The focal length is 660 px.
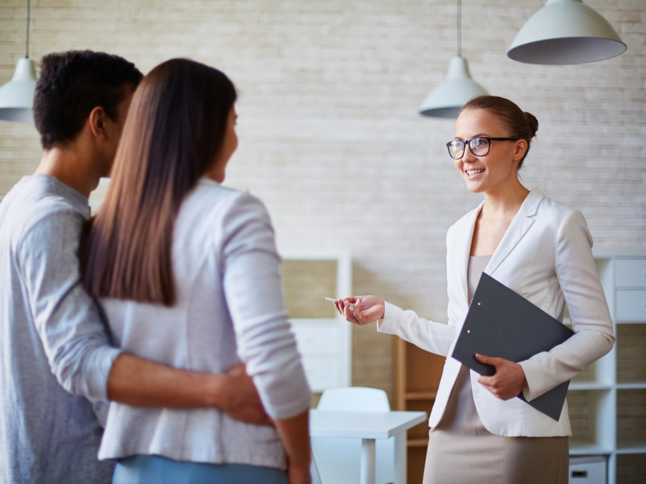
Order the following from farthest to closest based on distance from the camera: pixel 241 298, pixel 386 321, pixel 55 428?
pixel 386 321, pixel 55 428, pixel 241 298

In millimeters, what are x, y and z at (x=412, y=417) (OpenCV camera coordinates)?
(465, 907, 3406)

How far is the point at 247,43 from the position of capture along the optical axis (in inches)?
203

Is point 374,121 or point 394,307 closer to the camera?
point 394,307

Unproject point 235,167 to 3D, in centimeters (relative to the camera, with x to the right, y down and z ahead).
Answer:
(-69, -58, 513)

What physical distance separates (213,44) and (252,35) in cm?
31

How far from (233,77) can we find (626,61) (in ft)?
10.5

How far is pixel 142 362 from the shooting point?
3.65 feet

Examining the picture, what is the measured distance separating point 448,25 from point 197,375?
4.78m

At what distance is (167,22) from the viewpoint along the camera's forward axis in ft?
16.8

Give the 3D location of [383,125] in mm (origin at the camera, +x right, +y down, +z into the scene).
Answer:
(482, -927, 5219)

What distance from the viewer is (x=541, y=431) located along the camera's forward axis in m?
1.82

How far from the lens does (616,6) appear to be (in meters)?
5.42

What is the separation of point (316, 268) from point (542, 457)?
341 centimetres

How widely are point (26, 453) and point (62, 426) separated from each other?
0.28 ft

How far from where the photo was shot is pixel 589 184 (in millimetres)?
5371

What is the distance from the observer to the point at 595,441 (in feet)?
16.7

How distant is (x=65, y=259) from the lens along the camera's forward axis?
1.18 meters

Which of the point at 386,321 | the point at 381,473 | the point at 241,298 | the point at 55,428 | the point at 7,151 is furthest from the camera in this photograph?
the point at 7,151

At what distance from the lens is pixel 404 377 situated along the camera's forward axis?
4.81 metres

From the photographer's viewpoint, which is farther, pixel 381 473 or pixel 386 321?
pixel 381 473

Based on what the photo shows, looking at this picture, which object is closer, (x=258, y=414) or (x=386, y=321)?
(x=258, y=414)

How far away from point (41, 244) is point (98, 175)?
34 centimetres
